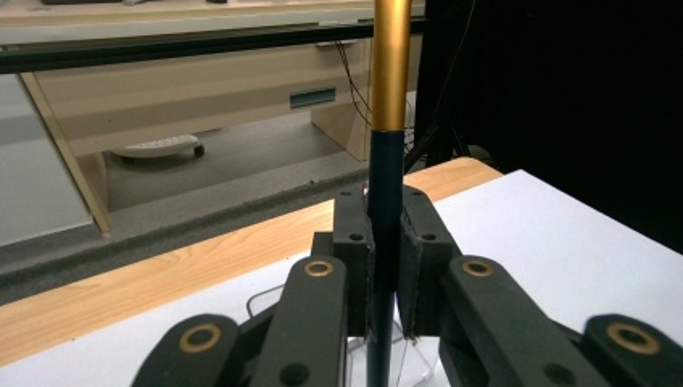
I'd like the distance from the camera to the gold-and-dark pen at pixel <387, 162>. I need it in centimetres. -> 8.8 cm
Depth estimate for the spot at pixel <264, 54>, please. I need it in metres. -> 1.273 m
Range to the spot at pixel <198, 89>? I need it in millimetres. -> 1228 mm
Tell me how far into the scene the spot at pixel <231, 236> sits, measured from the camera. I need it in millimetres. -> 438 mm
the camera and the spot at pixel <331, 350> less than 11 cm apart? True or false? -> True
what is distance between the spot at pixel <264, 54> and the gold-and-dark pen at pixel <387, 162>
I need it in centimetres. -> 131.8 cm
